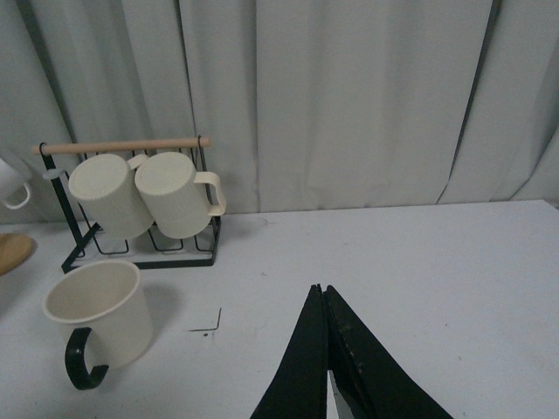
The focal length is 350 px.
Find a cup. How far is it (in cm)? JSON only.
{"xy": [123, 332], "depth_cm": 34.9}
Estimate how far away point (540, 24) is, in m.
0.459
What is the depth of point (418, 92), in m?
0.517
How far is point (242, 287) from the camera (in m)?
0.482
